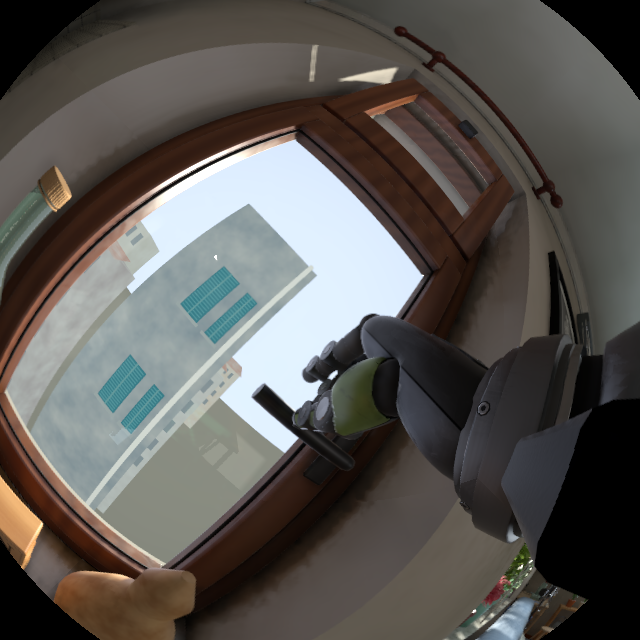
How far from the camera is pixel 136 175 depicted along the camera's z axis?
184 millimetres

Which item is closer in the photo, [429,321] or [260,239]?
[429,321]

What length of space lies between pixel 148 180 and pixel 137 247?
10693 mm

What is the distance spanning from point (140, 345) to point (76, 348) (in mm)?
19011

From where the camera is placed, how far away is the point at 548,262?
36.9 centimetres

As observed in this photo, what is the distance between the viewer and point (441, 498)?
14.2 centimetres

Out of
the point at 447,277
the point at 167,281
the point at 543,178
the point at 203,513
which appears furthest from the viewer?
the point at 203,513

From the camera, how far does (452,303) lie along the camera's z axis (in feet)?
1.14

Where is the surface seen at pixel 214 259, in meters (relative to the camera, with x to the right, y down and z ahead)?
(-2.403, -1.378, 4.837)

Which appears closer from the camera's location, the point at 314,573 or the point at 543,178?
the point at 314,573

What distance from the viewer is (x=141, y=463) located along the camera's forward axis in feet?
19.90

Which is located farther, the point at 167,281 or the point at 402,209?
the point at 167,281

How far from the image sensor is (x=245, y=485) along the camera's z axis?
71.299 feet

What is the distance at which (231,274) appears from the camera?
15.970 ft

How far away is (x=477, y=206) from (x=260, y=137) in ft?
1.50

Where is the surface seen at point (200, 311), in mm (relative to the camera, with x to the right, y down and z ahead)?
(-2534, -180, 4518)

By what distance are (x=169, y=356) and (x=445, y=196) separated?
5.18 m

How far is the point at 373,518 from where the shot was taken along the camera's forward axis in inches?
6.69

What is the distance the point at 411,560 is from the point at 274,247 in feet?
19.05

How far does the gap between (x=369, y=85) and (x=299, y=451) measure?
2.541ft

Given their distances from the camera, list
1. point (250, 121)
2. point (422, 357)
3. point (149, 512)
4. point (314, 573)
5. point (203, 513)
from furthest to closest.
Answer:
point (203, 513) → point (149, 512) → point (250, 121) → point (314, 573) → point (422, 357)

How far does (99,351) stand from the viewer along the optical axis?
3.47 meters

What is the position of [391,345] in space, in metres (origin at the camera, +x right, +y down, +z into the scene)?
(0.030, 0.011, 0.096)
